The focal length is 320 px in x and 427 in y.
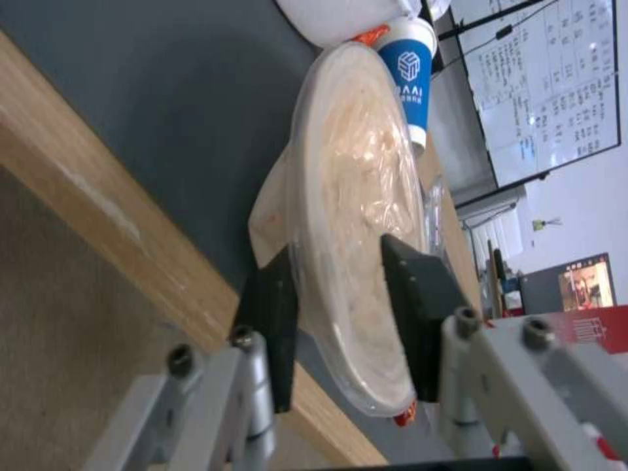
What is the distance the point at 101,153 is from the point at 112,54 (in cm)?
3.5

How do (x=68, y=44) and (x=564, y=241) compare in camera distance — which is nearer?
(x=68, y=44)

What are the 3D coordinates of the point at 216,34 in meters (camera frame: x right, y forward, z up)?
(-0.058, 0.188, 0.091)

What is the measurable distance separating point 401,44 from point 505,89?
254.6 cm

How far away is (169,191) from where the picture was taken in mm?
144

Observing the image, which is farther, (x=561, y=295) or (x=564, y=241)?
(x=564, y=241)

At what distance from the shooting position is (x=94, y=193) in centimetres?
11.8

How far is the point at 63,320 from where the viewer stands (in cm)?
69.9

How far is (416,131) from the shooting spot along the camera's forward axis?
0.37 metres

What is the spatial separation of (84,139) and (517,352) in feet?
0.48

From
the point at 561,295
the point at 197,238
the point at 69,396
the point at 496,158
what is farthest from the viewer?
the point at 496,158

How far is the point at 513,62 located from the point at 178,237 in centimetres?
280.8

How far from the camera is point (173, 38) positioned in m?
0.16

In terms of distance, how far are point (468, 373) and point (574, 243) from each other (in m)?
3.85

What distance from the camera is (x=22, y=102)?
0.10 metres

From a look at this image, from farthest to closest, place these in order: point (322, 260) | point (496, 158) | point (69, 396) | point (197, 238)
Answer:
point (496, 158), point (69, 396), point (197, 238), point (322, 260)

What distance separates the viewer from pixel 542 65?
2.26 metres

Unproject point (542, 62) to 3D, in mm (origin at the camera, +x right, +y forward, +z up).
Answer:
(1650, 2256, 948)

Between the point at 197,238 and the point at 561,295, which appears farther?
the point at 561,295

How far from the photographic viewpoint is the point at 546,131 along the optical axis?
2521 millimetres

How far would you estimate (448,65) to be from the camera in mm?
2577

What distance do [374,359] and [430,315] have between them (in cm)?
5.5

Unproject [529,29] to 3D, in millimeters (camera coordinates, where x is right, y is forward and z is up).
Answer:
(1490, 2160, 1081)
